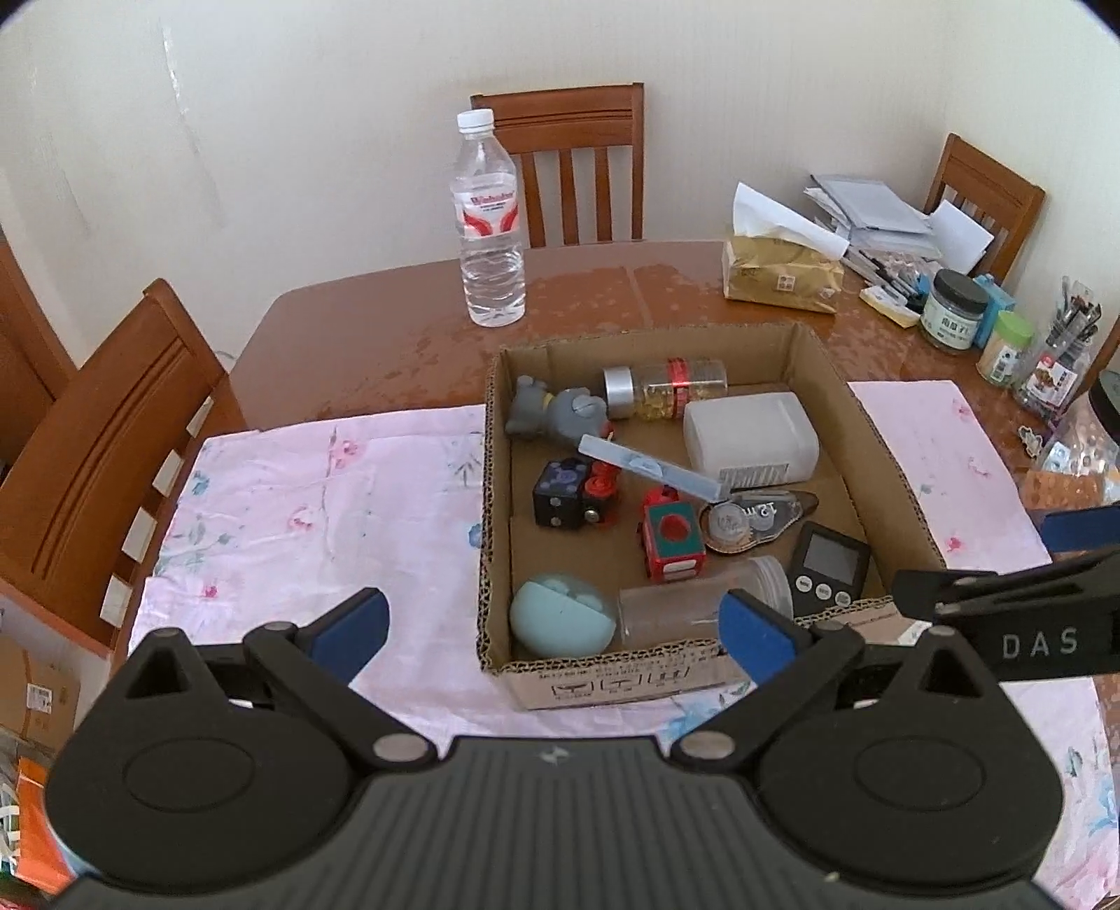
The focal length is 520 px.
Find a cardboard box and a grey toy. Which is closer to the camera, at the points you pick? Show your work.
Cardboard box: at (861, 488), depth ≈ 31.6 cm
Grey toy: at (565, 415), depth ≈ 34.8 cm
Comparison: 31.6 < 34.8
Closer: cardboard box
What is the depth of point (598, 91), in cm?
93.5
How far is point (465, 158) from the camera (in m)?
0.40
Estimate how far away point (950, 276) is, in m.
0.43
